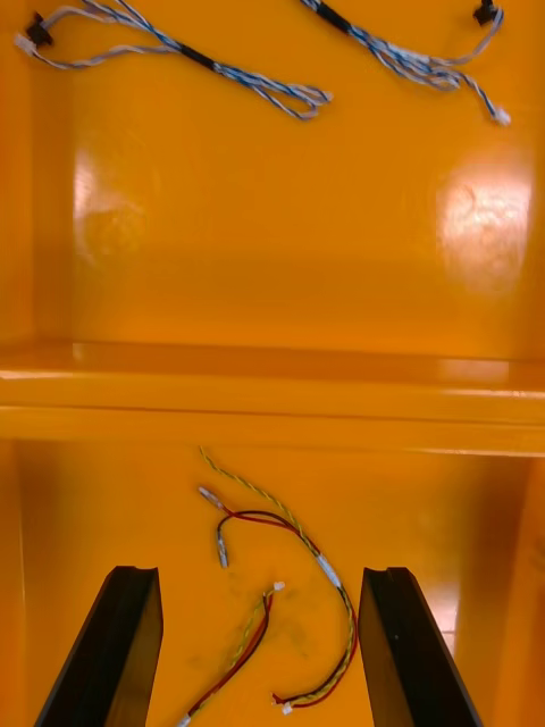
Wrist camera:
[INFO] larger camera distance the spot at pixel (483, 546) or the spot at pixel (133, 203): the spot at pixel (483, 546)
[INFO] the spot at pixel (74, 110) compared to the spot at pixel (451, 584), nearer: the spot at pixel (74, 110)
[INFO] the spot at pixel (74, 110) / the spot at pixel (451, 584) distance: 345 millimetres
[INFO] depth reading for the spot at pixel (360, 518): 266 millimetres
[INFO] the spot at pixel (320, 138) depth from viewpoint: 232 millimetres
